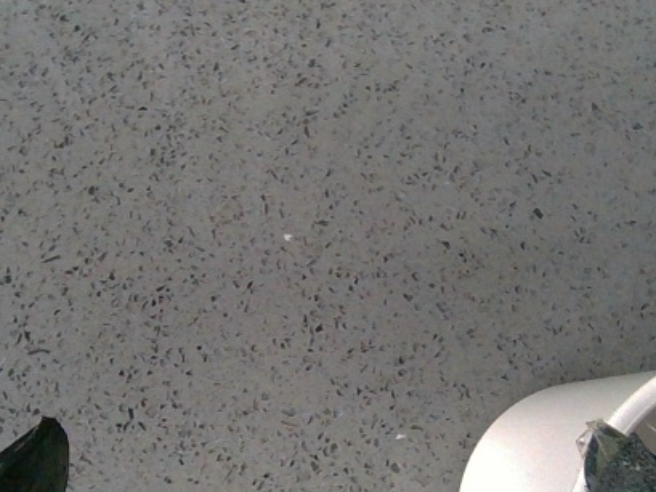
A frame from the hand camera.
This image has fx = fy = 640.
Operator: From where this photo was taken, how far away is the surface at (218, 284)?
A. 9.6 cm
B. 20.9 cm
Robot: B.
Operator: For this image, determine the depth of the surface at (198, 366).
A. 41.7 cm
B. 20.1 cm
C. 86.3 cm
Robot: B.
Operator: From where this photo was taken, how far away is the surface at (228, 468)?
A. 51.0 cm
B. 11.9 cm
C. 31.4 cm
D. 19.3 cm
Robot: D.
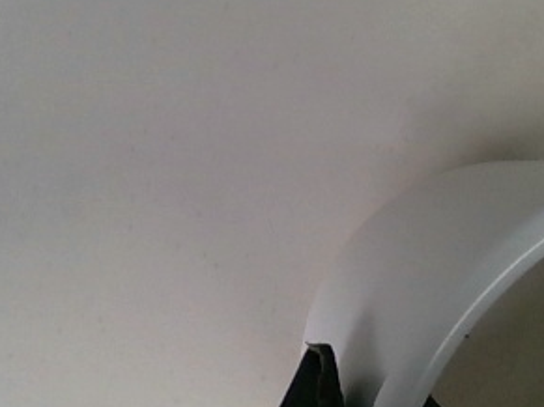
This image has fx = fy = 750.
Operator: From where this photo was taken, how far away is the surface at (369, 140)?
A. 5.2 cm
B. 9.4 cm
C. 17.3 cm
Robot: C.
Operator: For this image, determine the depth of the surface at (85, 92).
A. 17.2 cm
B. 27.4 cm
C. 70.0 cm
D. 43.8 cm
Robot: A.
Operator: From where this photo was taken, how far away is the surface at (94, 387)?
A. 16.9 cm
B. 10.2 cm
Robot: A.
